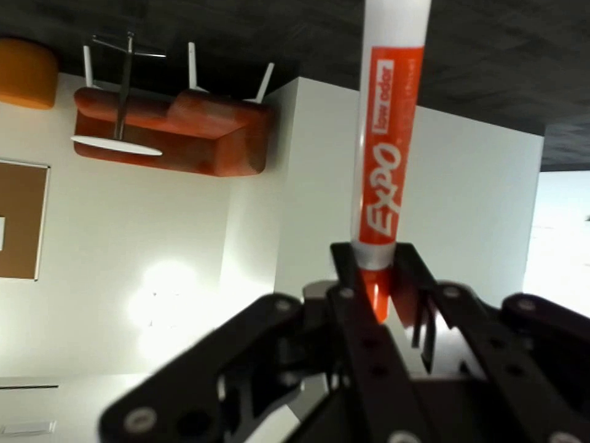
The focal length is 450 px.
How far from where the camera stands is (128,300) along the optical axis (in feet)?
15.341

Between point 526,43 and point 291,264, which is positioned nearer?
point 526,43

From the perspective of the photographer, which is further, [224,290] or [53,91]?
[224,290]

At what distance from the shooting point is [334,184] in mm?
3828

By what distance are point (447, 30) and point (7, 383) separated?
482.3 cm

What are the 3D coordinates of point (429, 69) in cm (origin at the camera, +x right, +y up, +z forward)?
(95.2, 108.0, 321.8)

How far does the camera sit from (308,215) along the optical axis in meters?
3.756

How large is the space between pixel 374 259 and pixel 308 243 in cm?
363.4

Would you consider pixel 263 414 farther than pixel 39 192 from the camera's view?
No

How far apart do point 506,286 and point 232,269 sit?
285.4cm

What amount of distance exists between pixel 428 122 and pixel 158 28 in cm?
246.0

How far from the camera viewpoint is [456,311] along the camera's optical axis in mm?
118

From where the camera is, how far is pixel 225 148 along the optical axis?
4256 mm

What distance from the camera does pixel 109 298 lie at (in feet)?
15.110

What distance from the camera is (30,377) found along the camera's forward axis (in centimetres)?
440.7

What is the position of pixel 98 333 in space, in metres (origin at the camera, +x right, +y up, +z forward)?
(-2.022, -1.146, 4.602)

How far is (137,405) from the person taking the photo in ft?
0.279

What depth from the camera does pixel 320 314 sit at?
0.126 metres

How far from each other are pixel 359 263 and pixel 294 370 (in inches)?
1.94

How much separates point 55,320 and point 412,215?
3619mm

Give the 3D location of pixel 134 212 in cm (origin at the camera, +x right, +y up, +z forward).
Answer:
(-164.4, 9.1, 459.4)

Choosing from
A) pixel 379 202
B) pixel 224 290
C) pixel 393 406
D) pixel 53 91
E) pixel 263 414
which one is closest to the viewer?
pixel 393 406

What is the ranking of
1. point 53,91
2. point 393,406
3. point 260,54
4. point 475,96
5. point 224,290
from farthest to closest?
point 224,290 → point 53,91 → point 475,96 → point 260,54 → point 393,406
